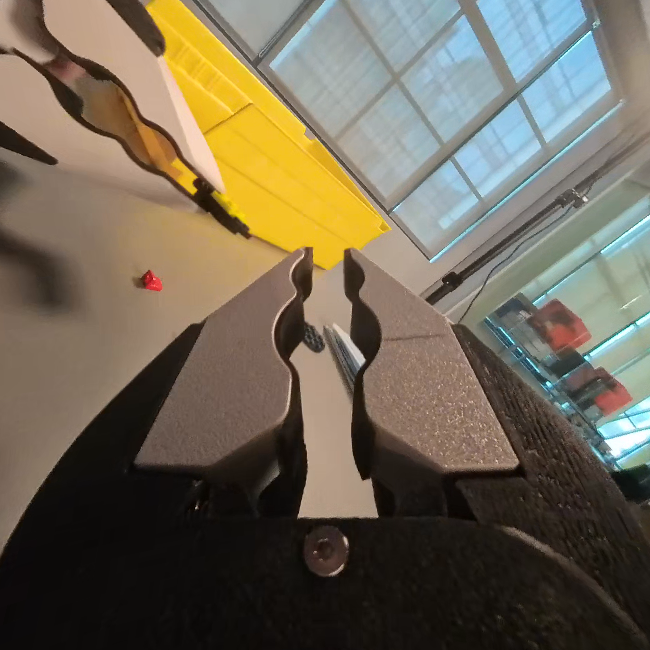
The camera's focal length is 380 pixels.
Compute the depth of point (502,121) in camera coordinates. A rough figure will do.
3.0 metres
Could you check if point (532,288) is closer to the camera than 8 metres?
yes
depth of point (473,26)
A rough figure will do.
2.5 metres
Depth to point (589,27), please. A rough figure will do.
2.6 metres
